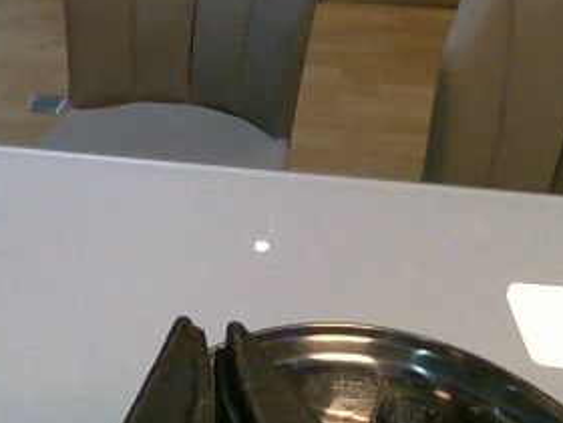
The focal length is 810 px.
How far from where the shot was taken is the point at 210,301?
2.177ft

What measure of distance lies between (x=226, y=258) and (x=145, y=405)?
635 mm

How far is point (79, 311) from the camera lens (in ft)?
2.080

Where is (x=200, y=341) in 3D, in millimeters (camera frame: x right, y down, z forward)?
(-10, 16, 97)

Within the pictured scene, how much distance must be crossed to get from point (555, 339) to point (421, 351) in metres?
0.300

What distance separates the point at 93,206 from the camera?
30.24 inches

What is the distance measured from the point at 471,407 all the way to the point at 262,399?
0.339m

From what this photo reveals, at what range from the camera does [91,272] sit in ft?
2.221

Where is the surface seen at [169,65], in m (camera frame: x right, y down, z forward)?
(-0.207, -0.270, 1.470)

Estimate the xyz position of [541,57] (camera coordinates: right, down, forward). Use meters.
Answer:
(0.335, -0.203, 1.118)

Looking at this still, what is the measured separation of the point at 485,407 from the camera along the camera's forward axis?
0.402 m

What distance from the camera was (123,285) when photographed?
66.9 centimetres

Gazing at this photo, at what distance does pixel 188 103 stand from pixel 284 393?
1.507m

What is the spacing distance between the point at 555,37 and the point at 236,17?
0.512 metres

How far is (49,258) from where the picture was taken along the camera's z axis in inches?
27.07

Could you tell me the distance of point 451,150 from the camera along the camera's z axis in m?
1.159

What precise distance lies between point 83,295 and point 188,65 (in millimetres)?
883

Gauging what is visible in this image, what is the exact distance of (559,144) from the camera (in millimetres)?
1187
